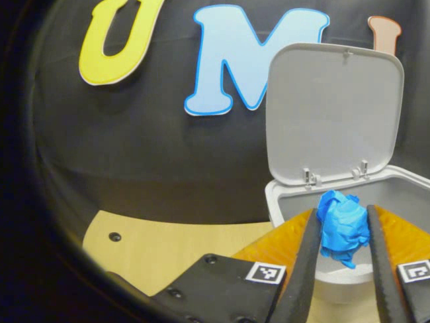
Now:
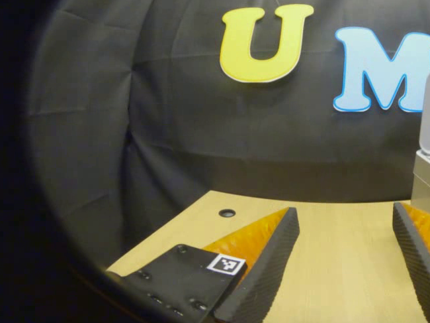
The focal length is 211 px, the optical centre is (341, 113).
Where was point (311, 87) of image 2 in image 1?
[163, 86]
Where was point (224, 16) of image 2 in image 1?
[95, 9]
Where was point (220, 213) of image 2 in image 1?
[110, 236]
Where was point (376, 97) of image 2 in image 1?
[240, 94]
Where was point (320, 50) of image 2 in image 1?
[176, 37]
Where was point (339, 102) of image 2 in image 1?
[190, 103]
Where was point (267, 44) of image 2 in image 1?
[120, 35]
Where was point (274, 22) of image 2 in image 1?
[133, 9]
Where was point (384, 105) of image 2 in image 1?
[251, 105]
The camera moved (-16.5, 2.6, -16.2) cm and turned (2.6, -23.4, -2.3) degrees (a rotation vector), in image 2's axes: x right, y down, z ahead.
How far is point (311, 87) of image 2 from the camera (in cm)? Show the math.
Same point in image 1: (163, 86)
Lens distortion: too large to triangulate
Depth by eye: about 71.4 cm
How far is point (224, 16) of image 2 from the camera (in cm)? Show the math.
Same point in image 1: (95, 9)
Lens distortion: too large to triangulate
Depth by eye: about 63.3 cm
